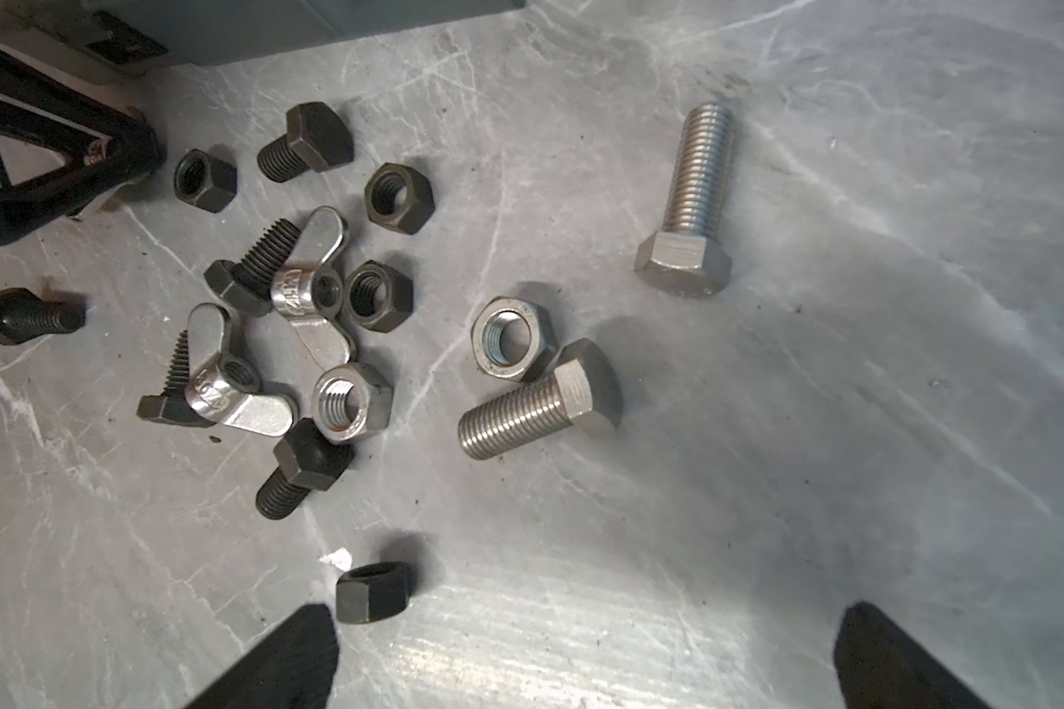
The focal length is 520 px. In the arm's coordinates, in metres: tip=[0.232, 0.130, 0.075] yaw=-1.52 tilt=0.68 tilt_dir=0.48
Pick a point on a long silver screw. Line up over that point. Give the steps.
Long silver screw: at (682, 263)
Where the gripper would land: (647, 545)
Offset right in the image ≈ 0.016 m
Offset up in the image ≈ 0.072 m
Image right, in the arm's axes = (cos(yaw), sin(yaw)) = (cos(-1.52), sin(-1.52)) = (0.051, -0.999)
Image up, in the arm's axes = (-sin(yaw), cos(yaw)) = (0.999, 0.051)
Move = offset right × image right + offset up × image up = 0.016 × (0.051, -0.999) + 0.072 × (0.999, 0.051) = (0.073, -0.012) m
Goal = tip + move = (0.232, 0.130) + (0.073, -0.012) = (0.305, 0.118) m
Distance to move = √(0.073² + (-0.012)²) = 0.074 m
Lined up before moving (within 0.02 m)? 0.074 ≥ 0.02, so no
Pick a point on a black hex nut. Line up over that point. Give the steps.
Black hex nut: at (370, 587)
Where the gripper would land: (647, 545)
Offset right in the image ≈ -0.080 m
Offset up in the image ≈ -0.013 m
Image right, in the arm's axes = (cos(yaw), sin(yaw)) = (cos(-1.52), sin(-1.52)) = (0.051, -0.999)
Image up, in the arm's axes = (-sin(yaw), cos(yaw)) = (0.999, 0.051)
Move = offset right × image right + offset up × image up = -0.080 × (0.051, -0.999) + (-0.013) × (0.999, 0.051) = (-0.017, 0.079) m
Goal = tip + move = (0.232, 0.130) + (-0.017, 0.079) = (0.215, 0.209) m
Distance to move = √((-0.017)² + 0.079²) = 0.081 m
Lined up before moving (within 0.02 m)? 0.081 ≥ 0.02, so no
